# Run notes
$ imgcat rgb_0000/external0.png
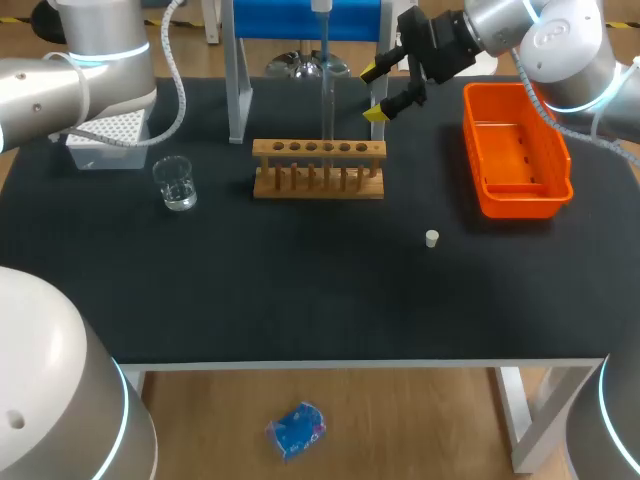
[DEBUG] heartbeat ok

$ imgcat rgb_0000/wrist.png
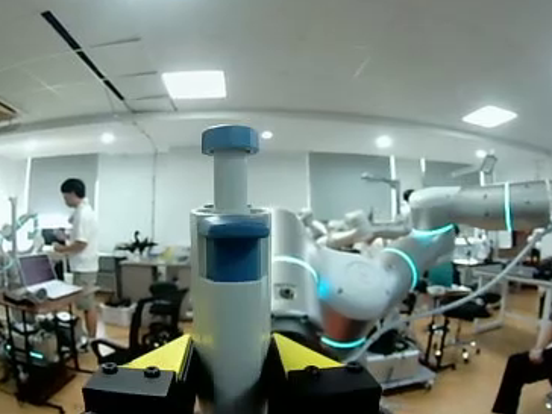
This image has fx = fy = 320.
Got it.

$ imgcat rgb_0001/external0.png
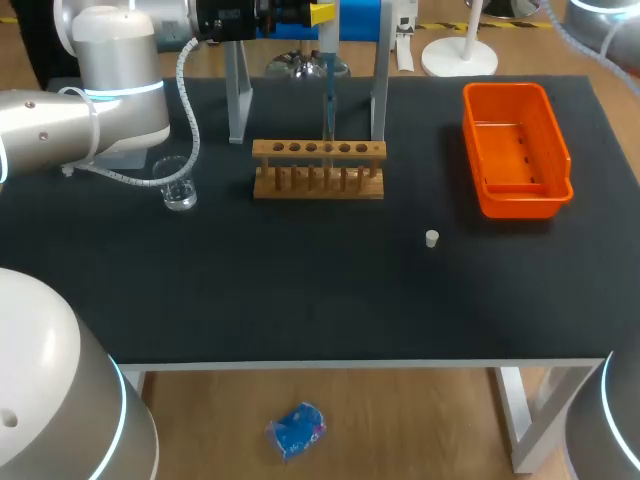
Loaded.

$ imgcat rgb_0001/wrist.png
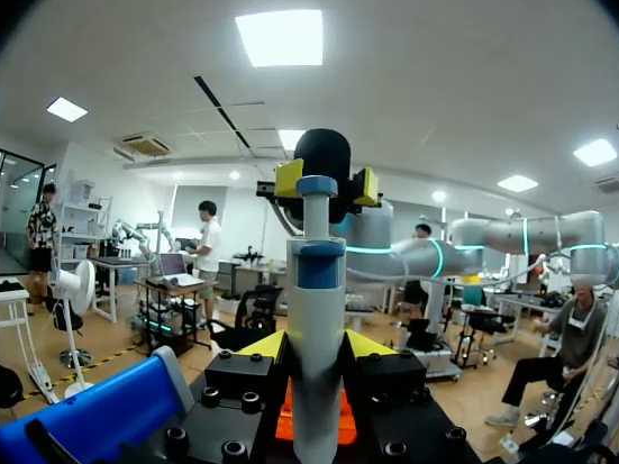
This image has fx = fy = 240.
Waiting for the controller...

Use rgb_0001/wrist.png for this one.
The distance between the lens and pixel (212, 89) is 1.94 metres.
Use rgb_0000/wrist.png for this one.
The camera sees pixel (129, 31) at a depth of 1.94 metres.
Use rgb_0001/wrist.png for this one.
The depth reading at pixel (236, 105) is 2.27 metres.
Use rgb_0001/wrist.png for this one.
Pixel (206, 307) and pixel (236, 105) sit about 2.43 metres from each other.
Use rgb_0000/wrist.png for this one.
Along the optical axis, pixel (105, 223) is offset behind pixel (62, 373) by 3.09 metres.
